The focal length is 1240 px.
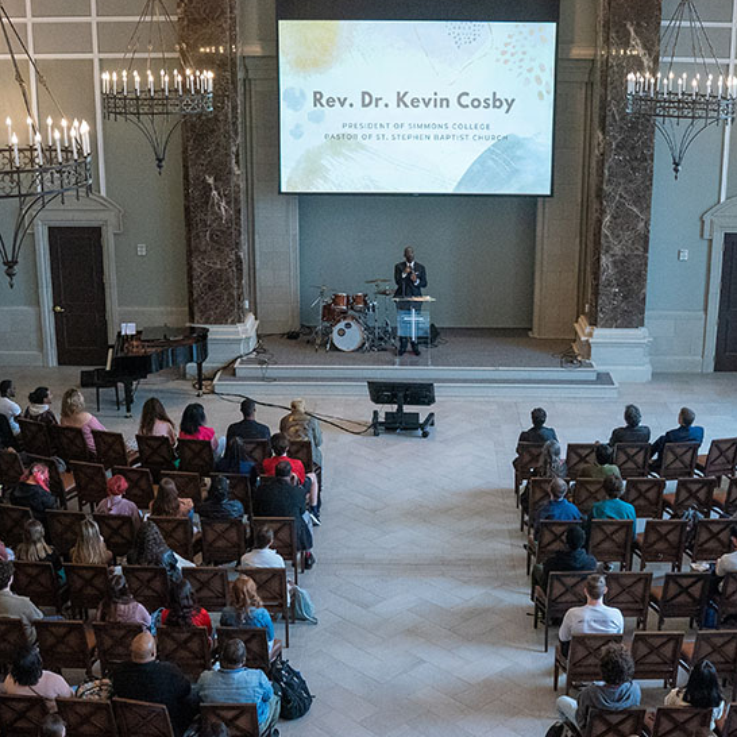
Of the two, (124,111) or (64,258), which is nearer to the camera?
(124,111)

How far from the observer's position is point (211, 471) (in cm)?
1264

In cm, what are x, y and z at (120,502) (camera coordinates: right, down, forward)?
(-219, 119, 1113)

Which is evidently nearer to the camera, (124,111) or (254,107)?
(124,111)

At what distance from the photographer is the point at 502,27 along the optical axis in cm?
1719

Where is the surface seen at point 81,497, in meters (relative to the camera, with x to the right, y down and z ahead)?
(-2.85, 1.28, 12.53)

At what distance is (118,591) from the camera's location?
912 centimetres

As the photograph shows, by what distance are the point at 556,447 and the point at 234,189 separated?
7314 millimetres

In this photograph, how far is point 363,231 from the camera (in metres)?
19.0

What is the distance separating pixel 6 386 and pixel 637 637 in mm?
7721

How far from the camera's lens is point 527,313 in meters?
19.2

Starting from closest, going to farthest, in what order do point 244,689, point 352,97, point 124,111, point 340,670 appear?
point 244,689 < point 340,670 < point 124,111 < point 352,97

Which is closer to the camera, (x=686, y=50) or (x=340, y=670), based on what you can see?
(x=340, y=670)

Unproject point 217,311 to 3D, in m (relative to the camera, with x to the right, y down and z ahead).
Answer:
(-2.15, -0.82, 17.90)

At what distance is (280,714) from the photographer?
937 centimetres

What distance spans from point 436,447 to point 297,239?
5.09 meters

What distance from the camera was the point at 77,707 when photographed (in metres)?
8.04

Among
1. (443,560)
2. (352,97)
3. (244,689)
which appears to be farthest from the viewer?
(352,97)

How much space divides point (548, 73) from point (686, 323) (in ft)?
13.7

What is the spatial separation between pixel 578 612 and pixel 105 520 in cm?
424

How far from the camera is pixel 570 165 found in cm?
1810

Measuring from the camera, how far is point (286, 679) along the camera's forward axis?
9.37 m

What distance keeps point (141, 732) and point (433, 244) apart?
39.2 feet
